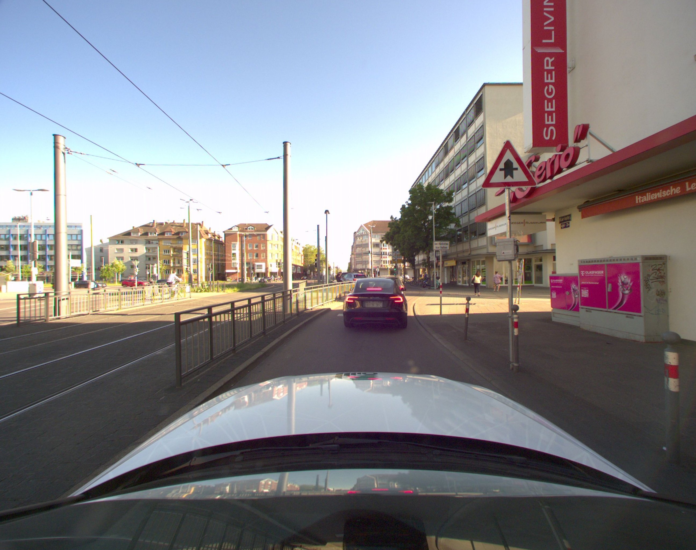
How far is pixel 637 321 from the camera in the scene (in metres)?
5.28

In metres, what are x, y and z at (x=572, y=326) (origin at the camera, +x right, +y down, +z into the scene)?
(5.68, 1.37, 6.73)

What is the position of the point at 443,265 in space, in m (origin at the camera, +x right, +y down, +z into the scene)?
(13.20, -1.12, 38.04)

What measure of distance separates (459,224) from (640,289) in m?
23.1

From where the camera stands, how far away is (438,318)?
28.4ft

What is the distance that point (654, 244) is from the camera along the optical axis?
213 inches

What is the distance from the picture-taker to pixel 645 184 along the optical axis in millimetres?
5188

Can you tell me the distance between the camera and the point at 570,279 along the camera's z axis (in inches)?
276

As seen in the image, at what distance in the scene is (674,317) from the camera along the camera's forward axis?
5093 mm

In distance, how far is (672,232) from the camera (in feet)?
16.7

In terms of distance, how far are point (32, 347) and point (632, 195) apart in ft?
42.6

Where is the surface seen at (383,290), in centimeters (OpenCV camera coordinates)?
(82, 45, 696)

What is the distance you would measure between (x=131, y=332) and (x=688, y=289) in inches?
484

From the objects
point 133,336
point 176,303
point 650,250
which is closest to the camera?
point 650,250

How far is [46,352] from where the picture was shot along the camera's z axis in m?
4.92

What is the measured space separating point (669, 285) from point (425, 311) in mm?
6292

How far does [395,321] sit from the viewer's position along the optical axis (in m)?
6.93

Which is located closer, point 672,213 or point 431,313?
point 672,213

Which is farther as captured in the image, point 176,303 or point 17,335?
point 176,303

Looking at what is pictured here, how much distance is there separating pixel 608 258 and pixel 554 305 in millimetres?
2169

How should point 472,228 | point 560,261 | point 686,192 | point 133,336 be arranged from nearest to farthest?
point 686,192 → point 133,336 → point 560,261 → point 472,228

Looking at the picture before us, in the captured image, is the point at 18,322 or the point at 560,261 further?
the point at 18,322

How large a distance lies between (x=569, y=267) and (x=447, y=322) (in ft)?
12.4
